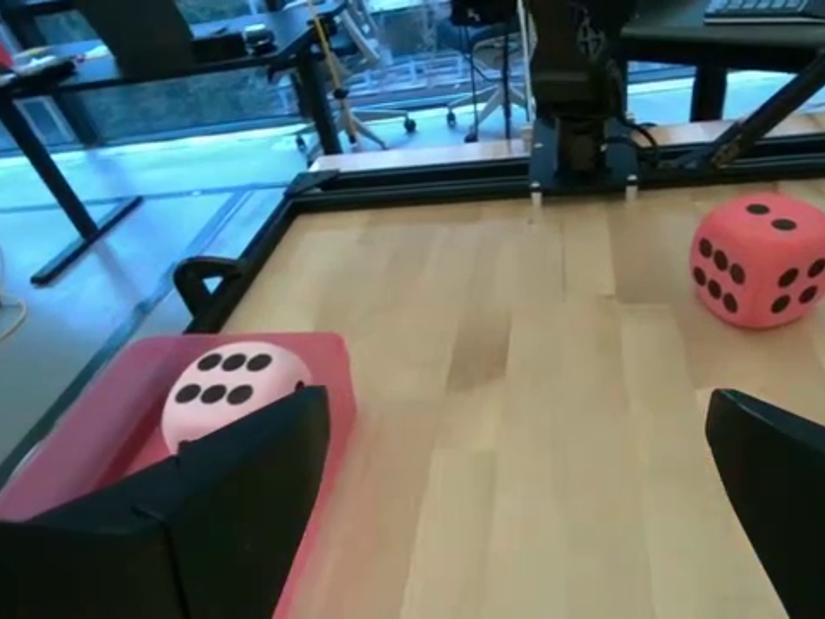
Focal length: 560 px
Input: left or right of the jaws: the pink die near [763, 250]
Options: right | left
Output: right
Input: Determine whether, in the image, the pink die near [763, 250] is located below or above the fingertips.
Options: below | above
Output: above
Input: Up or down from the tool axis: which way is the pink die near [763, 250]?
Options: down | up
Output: down
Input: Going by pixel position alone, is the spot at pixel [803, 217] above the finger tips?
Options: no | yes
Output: yes
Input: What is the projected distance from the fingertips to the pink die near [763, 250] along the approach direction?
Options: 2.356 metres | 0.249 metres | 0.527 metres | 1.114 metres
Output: 0.249 metres
